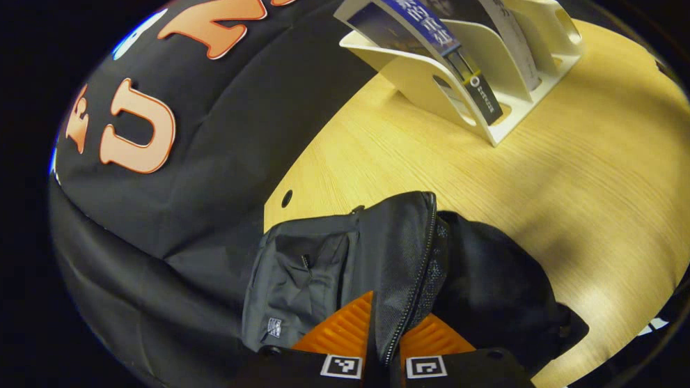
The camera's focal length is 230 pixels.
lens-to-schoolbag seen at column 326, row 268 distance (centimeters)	26.7
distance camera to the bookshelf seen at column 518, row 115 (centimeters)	20.9
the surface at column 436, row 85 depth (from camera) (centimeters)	20.6
